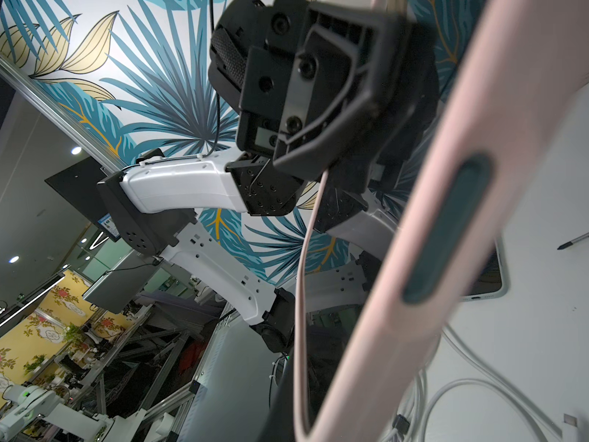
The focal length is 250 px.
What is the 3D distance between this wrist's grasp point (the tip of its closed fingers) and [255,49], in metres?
0.15

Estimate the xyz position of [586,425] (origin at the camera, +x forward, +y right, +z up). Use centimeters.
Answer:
(20.0, 25.4, -16.5)

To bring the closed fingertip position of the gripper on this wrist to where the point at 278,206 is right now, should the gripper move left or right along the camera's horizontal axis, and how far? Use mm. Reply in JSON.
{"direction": "left", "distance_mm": 24}

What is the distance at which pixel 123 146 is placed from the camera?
0.71 meters

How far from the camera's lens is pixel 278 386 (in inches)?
20.68

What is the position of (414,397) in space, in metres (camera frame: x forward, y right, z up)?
(0.317, 0.158, -0.215)

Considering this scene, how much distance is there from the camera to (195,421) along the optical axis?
0.68 meters

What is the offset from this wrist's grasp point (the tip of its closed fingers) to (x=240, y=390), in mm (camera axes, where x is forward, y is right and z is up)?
(525, -136, -335)

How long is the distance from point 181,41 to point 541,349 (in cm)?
78.9

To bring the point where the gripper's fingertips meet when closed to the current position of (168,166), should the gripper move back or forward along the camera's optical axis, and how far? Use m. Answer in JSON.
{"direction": "forward", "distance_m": 0.224}

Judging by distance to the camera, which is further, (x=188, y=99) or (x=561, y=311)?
(x=188, y=99)

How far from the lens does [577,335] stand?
0.776 ft

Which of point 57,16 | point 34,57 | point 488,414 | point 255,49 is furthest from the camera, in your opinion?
point 34,57

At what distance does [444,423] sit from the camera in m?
0.28

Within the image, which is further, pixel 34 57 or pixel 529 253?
pixel 34 57

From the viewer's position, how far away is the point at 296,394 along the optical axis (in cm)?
6.9

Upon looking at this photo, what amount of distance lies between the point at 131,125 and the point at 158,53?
19.3 centimetres

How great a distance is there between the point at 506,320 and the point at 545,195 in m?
0.20

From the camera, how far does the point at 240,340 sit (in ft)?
2.60

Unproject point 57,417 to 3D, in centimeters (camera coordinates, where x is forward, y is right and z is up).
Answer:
(77.8, -68.2, -53.1)

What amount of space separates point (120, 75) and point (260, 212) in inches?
23.65

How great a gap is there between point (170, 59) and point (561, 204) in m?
0.79

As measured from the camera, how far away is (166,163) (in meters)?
0.33

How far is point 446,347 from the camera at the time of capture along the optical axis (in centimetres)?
32.7

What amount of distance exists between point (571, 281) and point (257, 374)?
1.971 feet

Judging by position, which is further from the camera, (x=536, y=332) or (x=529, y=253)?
(x=529, y=253)

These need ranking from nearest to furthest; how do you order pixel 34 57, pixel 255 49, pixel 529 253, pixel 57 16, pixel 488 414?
pixel 255 49 < pixel 488 414 < pixel 529 253 < pixel 57 16 < pixel 34 57
